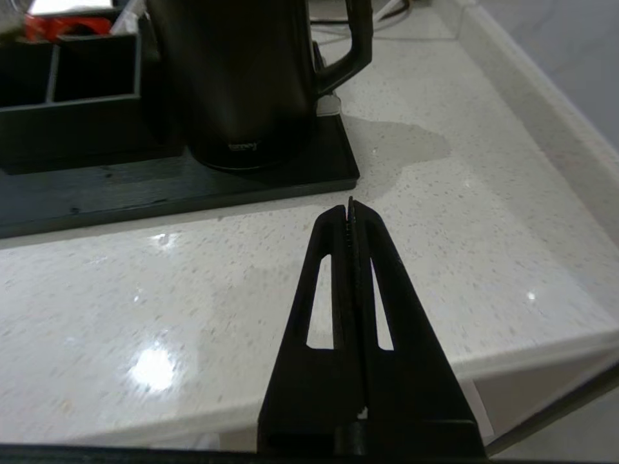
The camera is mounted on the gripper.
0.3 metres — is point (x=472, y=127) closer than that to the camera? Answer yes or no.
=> no
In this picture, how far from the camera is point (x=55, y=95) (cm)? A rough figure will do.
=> 38 centimetres
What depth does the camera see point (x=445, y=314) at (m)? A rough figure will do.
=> 0.31 metres
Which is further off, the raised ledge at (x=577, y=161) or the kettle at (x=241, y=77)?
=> the raised ledge
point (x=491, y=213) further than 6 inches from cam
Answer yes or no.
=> yes
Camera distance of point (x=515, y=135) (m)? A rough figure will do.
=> 0.42 metres
